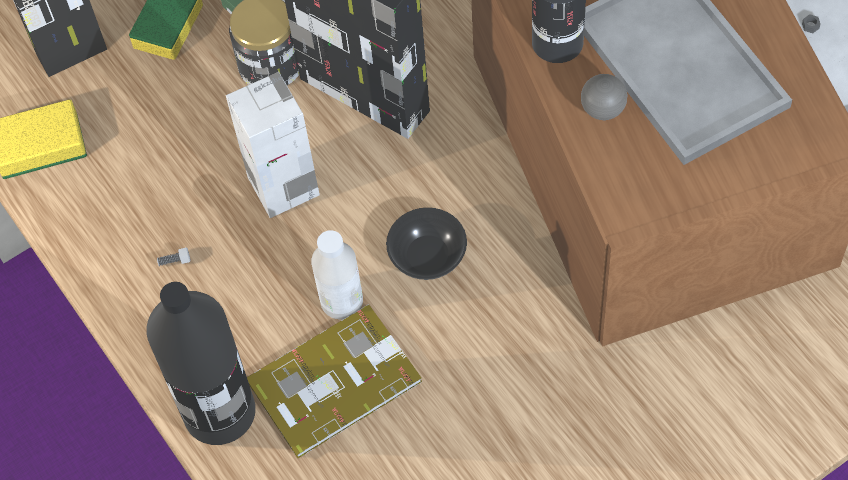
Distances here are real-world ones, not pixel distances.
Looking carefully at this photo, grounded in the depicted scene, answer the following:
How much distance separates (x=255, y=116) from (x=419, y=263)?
283 millimetres

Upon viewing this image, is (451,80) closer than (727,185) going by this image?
No

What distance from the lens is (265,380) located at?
2.119 meters

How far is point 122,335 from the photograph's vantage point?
2.170 metres

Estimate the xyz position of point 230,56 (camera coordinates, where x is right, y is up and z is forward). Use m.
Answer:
(-0.259, 0.246, 2.362)

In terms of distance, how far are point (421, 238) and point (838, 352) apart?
1.730ft

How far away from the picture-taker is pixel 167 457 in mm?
2838

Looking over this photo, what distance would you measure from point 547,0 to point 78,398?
1.303 m

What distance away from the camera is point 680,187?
1.945 meters

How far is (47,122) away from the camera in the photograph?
2284 millimetres

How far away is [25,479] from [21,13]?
908 mm

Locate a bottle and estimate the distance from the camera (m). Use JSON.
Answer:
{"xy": [201, 364], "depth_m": 1.900}

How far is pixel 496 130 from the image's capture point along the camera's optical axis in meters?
2.285

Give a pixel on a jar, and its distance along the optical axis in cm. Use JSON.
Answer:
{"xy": [263, 40], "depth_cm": 224.3}

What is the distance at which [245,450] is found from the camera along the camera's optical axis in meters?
2.089

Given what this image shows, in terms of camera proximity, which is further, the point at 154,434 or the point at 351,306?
the point at 154,434

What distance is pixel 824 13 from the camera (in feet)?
7.163

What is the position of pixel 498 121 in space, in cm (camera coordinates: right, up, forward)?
(9.7, 15.4, 229.1)
